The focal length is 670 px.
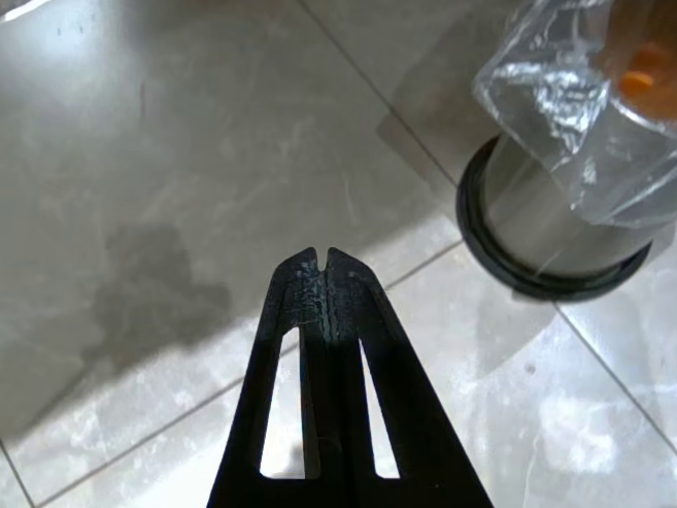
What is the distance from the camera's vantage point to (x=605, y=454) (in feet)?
2.43

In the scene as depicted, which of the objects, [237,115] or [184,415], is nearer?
[184,415]

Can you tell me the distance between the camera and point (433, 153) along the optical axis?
883 millimetres

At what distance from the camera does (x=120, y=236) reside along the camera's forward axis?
79.6 centimetres

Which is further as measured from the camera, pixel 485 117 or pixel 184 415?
pixel 485 117

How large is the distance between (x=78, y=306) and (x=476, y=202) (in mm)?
486

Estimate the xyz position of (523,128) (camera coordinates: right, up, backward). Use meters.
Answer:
(0.144, 0.097, -0.555)

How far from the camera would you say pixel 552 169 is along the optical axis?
55.0 cm

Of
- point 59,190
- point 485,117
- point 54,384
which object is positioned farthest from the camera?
point 485,117

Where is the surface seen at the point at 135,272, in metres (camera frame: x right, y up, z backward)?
(-0.243, -0.023, -0.778)

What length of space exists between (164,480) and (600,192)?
50.2cm

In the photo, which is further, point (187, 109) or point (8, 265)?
point (187, 109)

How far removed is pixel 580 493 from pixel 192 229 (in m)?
0.53

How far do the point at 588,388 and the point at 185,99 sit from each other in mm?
610

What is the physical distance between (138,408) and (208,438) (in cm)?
8.5

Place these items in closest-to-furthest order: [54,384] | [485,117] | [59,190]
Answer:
1. [54,384]
2. [59,190]
3. [485,117]

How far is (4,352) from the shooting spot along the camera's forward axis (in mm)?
720

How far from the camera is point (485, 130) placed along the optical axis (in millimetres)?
902

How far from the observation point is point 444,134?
89.6 centimetres

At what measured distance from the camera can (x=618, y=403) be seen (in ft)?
2.51

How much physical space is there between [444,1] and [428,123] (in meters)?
0.20

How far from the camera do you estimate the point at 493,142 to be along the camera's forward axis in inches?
34.19

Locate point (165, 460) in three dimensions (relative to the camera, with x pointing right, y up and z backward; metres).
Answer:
(-0.187, -0.224, -0.692)
